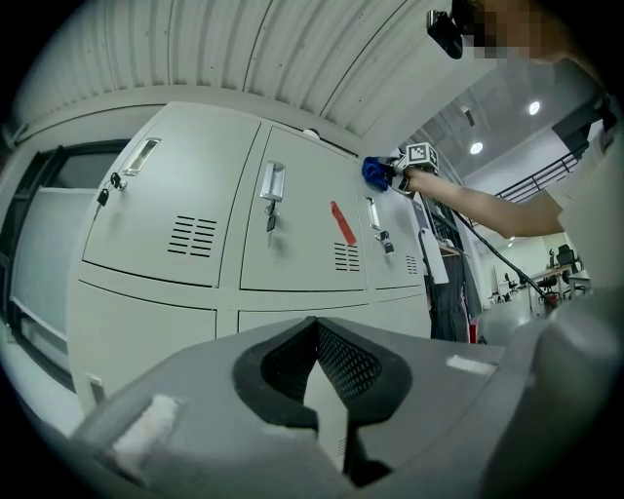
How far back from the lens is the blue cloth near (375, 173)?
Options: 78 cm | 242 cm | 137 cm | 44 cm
44 cm
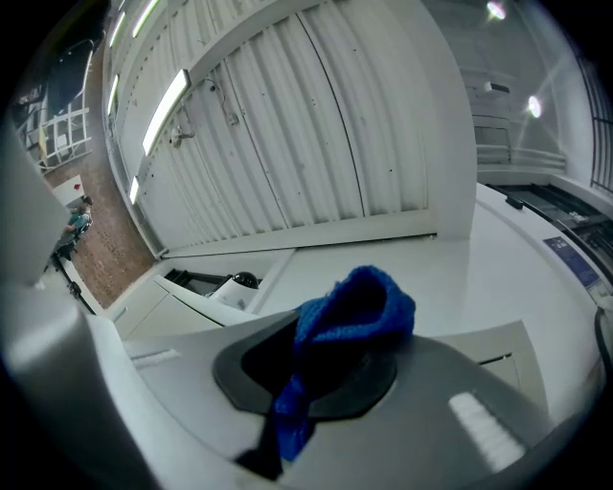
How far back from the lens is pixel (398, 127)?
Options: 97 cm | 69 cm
69 cm
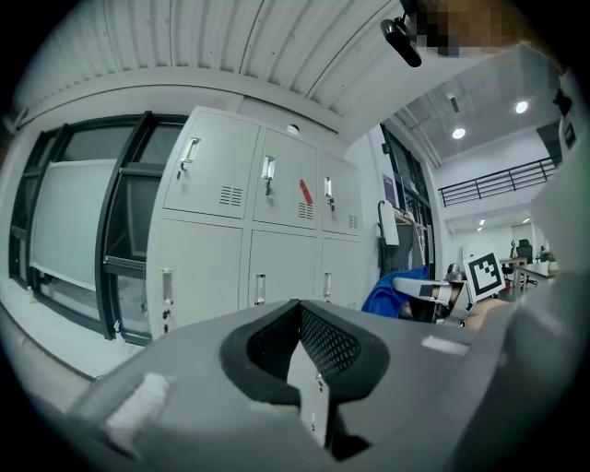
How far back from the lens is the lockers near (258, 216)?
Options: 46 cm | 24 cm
46 cm
